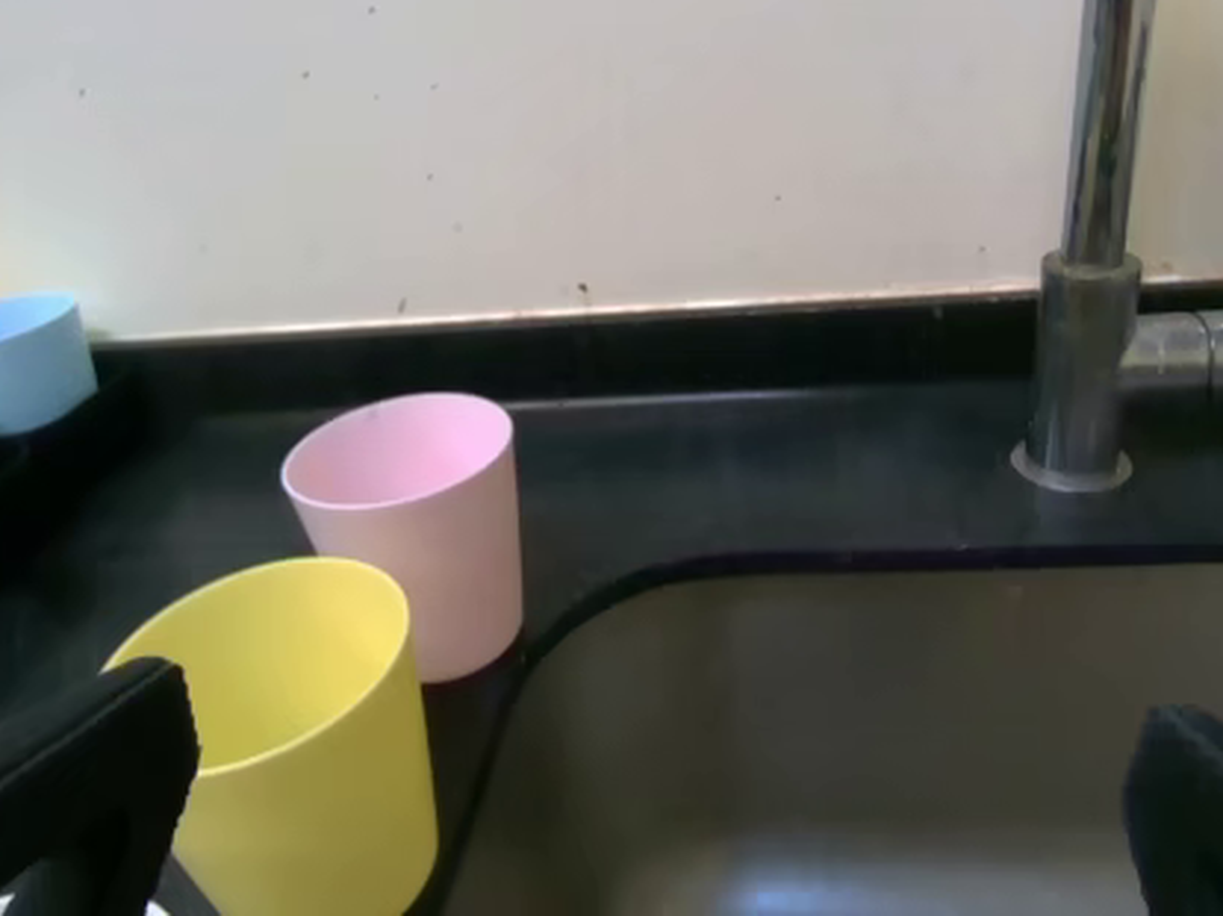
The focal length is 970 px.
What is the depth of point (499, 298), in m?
0.503
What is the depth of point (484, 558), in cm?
31.7
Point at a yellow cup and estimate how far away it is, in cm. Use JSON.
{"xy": [305, 826], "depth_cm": 21.8}
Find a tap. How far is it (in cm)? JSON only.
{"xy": [1112, 351], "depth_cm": 37.3}
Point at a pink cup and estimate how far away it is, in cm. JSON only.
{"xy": [399, 472], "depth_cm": 34.6}
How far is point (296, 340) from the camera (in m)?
0.511
